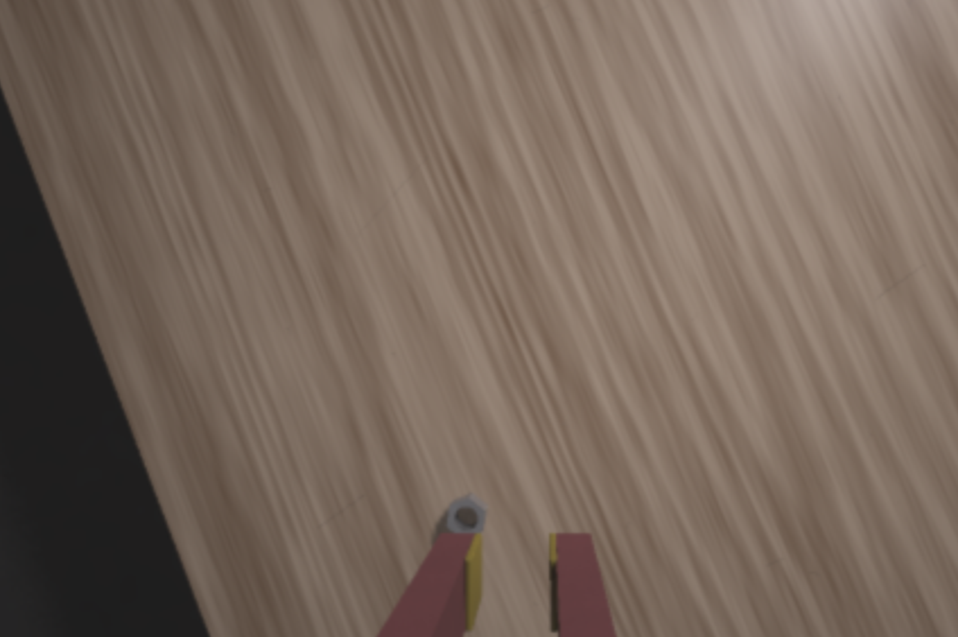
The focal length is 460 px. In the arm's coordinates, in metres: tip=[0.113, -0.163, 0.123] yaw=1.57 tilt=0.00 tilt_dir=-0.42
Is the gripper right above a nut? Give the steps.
Nut: pixel (457, 522)
Spot straight below the gripper: (531, 467)
Error right in the image: about -0.040 m
Error up in the image: about -0.028 m
Image right, in the arm's axes = (cos(yaw), sin(yaw)) = (cos(1.57), sin(1.57)) = (0.001, 1.000)
Image up, in the arm's axes = (-sin(yaw), cos(yaw)) = (-1.000, 0.001)
Move = error right * image right + error up * image up = -0.040 * (0.001, 1.000) + (-0.028) * (-1.000, 0.001) = (0.028, -0.040) m
New position = tip + move = (0.113, -0.163) + (0.028, -0.040) = (0.141, -0.203) m
Length of the move = sqrt(0.028^2 + (-0.040)^2) = 0.049 m
Lined up (within 0.02 m)? 0.049 >= 0.02, so no
